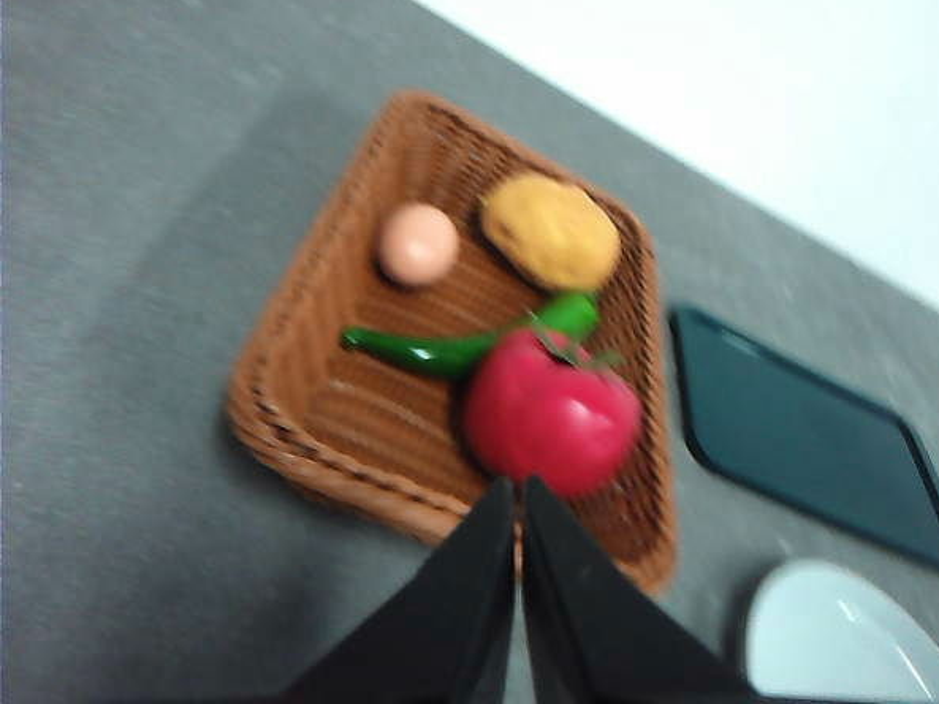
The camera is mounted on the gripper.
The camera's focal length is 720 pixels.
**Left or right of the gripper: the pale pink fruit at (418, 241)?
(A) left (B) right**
A

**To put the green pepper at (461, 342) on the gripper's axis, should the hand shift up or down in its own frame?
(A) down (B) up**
A

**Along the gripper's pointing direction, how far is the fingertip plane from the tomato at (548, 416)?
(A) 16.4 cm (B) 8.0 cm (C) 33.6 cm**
A

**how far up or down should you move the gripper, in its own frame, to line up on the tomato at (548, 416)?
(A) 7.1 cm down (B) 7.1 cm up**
A

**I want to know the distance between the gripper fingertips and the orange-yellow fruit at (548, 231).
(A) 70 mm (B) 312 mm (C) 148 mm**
B

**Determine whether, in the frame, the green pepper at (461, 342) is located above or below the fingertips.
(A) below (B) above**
B

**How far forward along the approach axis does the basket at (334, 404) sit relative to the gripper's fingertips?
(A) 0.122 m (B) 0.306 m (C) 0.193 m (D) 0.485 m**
C

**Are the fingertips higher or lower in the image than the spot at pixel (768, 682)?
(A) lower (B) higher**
B

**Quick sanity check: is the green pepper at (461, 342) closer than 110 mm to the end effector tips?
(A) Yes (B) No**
B

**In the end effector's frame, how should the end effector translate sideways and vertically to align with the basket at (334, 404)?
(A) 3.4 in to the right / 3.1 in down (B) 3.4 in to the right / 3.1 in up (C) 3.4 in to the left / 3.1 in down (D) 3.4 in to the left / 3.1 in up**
C

